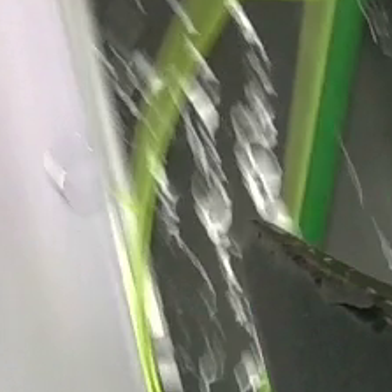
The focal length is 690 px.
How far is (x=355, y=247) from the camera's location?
16.73 inches

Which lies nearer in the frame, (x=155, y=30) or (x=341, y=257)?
(x=341, y=257)

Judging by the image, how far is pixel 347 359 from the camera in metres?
0.11

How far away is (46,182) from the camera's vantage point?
1.714 feet

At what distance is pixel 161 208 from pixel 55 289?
0.332 feet

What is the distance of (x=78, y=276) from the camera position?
1.742 ft

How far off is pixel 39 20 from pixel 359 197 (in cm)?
28.4

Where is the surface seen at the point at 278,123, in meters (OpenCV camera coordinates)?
(0.049, -0.045, 0.442)

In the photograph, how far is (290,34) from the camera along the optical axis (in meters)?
0.43

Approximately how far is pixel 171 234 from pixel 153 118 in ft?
0.27

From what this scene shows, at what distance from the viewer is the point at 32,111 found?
0.52m

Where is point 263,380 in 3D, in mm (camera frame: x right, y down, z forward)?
(40, 117, 462)

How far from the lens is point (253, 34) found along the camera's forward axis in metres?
0.45

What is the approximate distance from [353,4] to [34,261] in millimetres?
274

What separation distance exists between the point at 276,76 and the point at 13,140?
0.20 metres

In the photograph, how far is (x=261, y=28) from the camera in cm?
44.2

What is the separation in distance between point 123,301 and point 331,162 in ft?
0.64

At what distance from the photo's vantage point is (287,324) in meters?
0.13

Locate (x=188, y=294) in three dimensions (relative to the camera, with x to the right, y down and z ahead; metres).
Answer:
(-0.006, 0.068, 0.487)
